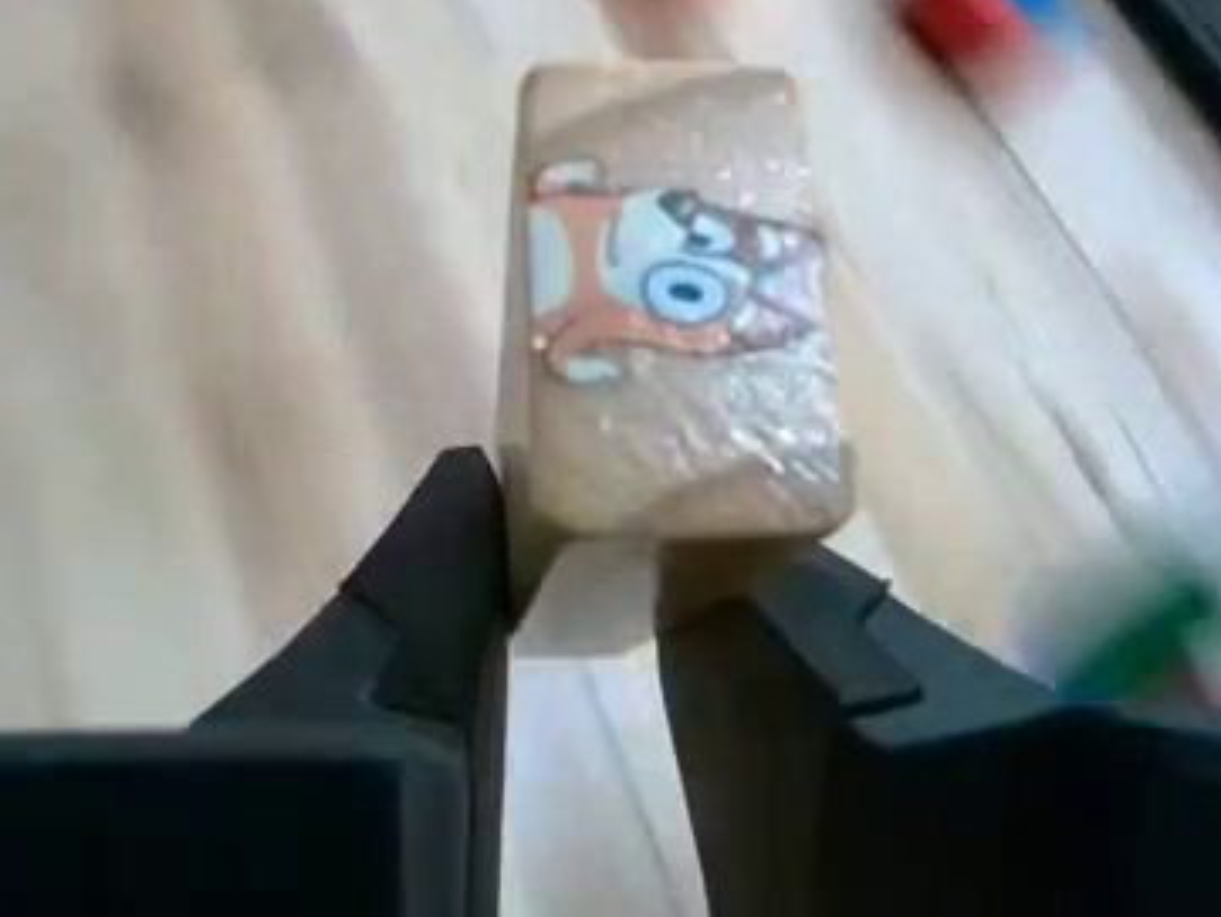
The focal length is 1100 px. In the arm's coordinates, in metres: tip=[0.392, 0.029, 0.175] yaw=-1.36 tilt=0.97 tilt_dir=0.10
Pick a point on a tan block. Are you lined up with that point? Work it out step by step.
Tan block: at (681, 302)
Going straight down, the gripper lands at: (583, 501)
Offset right in the picture ≈ -0.003 m
Offset up in the picture ≈ -0.003 m
Picture right, in the arm's axes = (cos(yaw), sin(yaw)) = (cos(-1.36), sin(-1.36)) = (0.209, -0.978)
Picture up, in the arm's axes = (-sin(yaw), cos(yaw)) = (0.978, 0.209)
Move = offset right × picture right + offset up × picture up = -0.003 × (0.209, -0.978) + (-0.003) × (0.978, 0.209) = (-0.004, 0.002) m
New position = tip + move = (0.392, 0.029) + (-0.004, 0.002) = (0.388, 0.031) m
Length of the move = √((-0.004)² + 0.002²) = 0.004 m
Lined up (within 0.02 m)? 0.004 < 0.02, so yes
